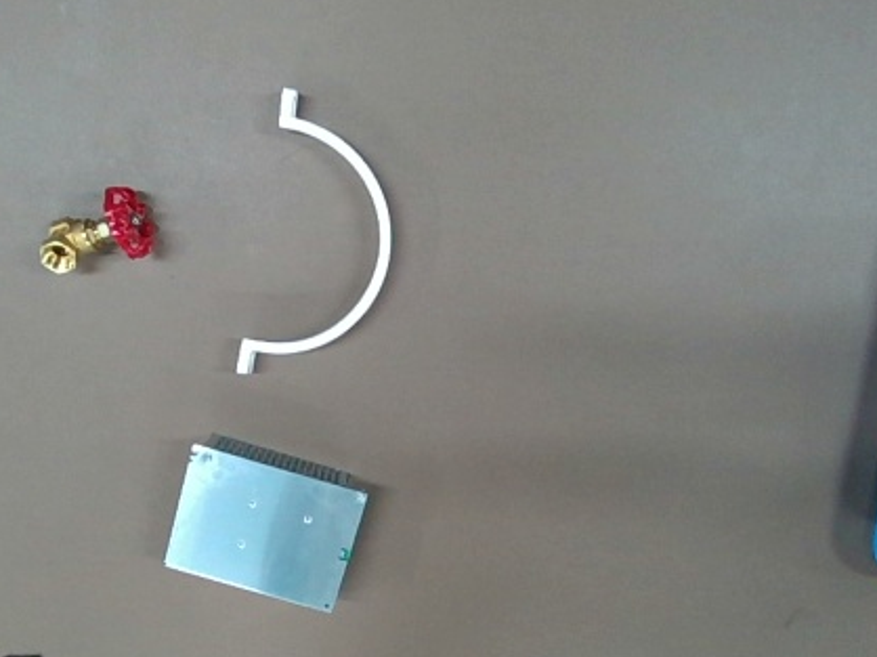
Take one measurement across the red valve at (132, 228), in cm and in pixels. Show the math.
Real size ≈ 4.9 cm
Edge pixels: (117, 188), (143, 257)
Size in the image = √((143 − 117)² + (257 − 188)²) = 74 px
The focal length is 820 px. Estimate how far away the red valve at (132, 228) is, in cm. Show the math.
Depth = focal length × real size / size in the image = 820 × 4.9 / 74 = 54.3 cm
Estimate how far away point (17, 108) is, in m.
0.573
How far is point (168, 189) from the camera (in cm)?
57.9
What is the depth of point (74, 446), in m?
0.623
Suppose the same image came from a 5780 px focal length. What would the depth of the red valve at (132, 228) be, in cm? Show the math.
Depth = focal length × real size / size in the image = 5780 × 4.9 / 74 = 382.7 cm
